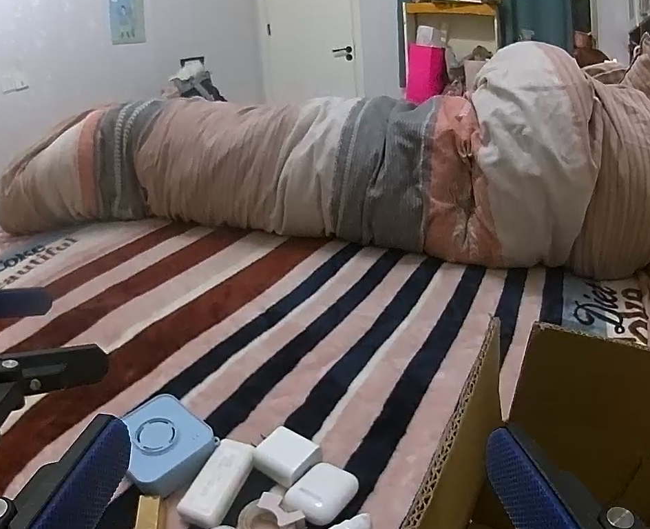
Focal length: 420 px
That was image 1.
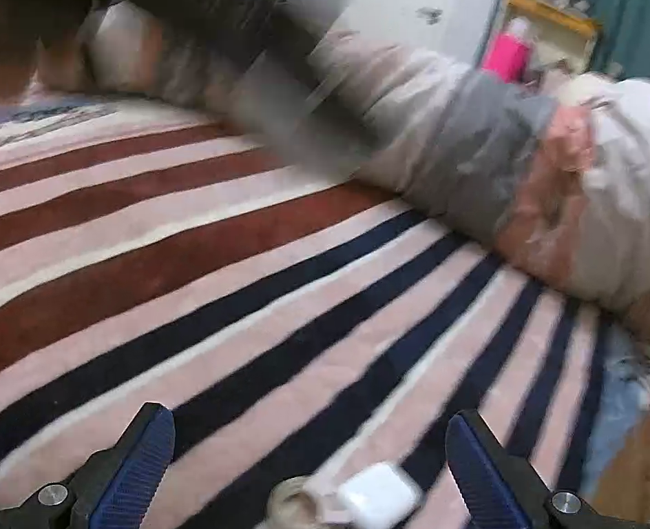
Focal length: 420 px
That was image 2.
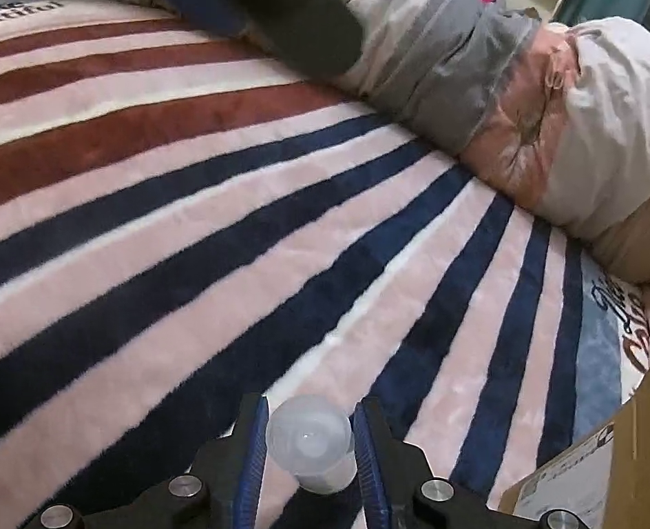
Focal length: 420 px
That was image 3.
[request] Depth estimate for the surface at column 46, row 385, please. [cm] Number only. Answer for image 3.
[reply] 16.1
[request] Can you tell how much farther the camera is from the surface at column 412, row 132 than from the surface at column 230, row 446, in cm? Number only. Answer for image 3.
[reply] 52.2
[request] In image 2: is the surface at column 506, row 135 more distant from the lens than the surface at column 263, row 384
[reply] Yes
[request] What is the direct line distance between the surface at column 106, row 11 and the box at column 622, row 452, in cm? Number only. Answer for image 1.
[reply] 305.2
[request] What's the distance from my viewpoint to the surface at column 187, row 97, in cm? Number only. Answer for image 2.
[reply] 78.5
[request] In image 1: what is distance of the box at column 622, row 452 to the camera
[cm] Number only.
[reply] 18.3
